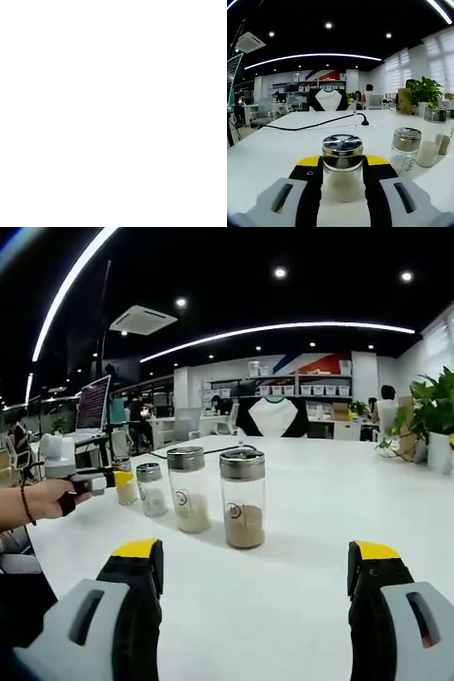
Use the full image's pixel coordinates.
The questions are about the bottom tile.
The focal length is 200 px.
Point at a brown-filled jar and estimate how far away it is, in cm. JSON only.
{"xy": [242, 497], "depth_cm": 22.2}
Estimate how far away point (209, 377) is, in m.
5.472
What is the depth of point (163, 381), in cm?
546.0
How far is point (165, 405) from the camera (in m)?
5.609
